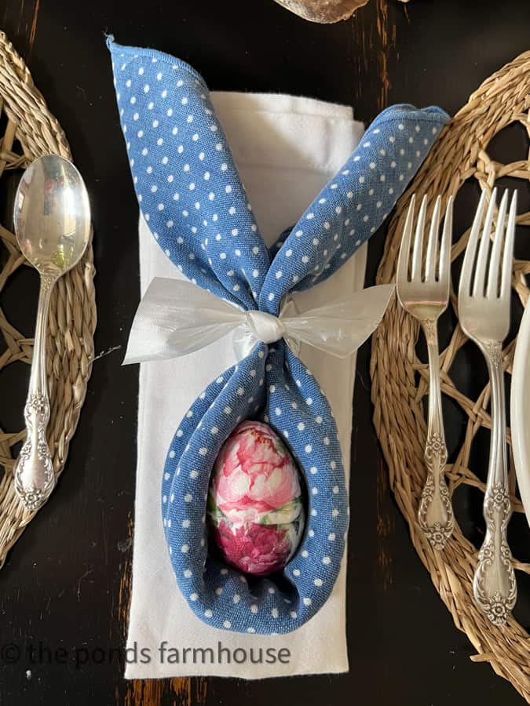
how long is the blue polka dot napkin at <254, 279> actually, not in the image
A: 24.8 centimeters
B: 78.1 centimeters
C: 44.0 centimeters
A
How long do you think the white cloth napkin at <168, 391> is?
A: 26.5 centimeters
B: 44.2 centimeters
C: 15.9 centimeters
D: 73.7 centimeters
A
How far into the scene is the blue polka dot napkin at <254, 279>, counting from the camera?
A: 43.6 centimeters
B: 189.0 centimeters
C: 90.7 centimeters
A
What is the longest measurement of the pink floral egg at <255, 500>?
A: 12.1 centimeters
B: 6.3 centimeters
B
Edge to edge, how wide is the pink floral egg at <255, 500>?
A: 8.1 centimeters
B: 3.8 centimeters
B
